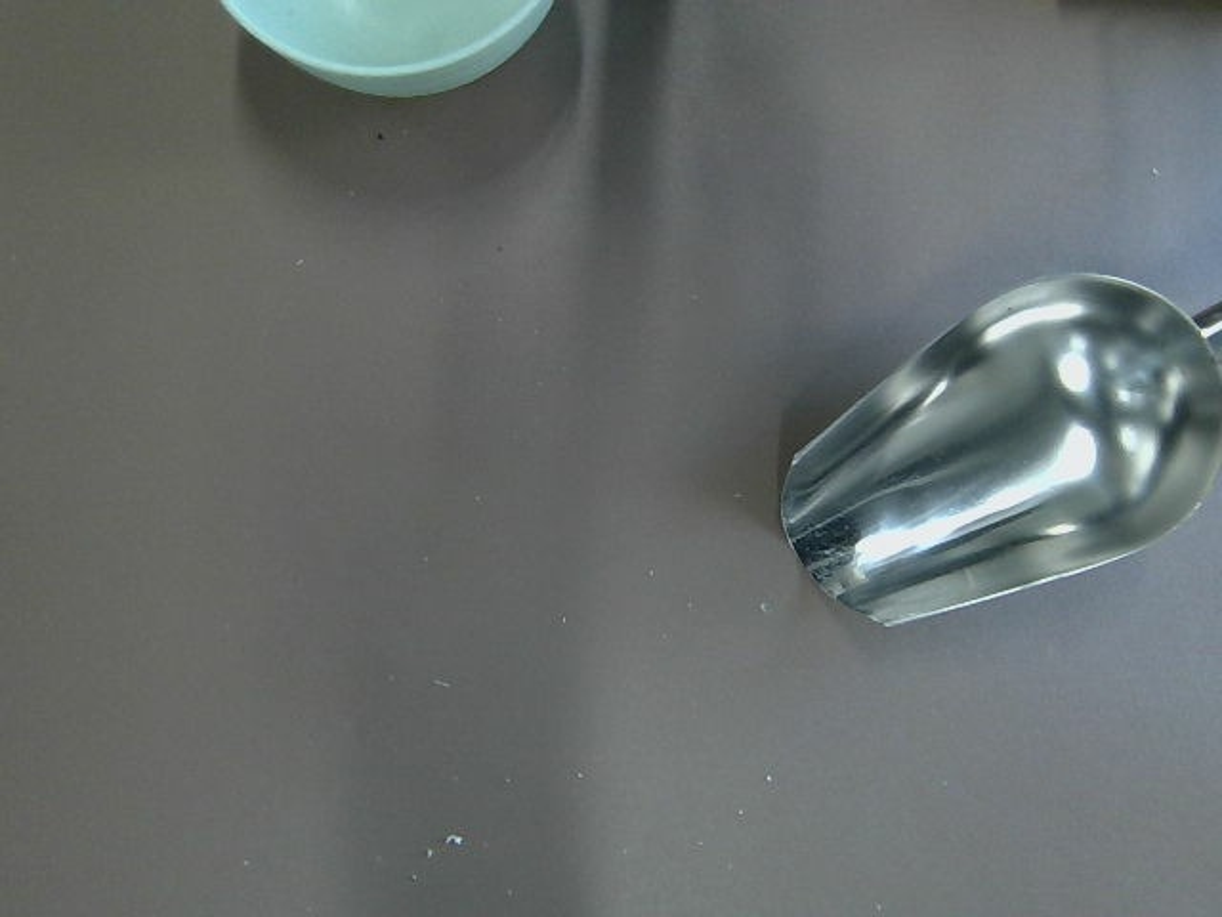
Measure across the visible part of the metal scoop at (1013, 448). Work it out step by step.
Actual span ≈ 9.4 cm
Opposite edges: (970, 318), (1056, 575)
Apparent span = √((1056 − 970)² + (575 − 318)²) = 271 px
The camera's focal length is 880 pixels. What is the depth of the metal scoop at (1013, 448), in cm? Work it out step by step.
Depth = focal length × actual span ÷ apparent span = 880 × 9.4 ÷ 271 = 30.5 cm
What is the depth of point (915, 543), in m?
0.314
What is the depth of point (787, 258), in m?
0.338
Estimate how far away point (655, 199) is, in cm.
34.1
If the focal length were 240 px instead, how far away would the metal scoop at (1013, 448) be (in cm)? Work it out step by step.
Depth = focal length × actual span ÷ apparent span = 240 × 9.4 ÷ 271 = 8.3 cm
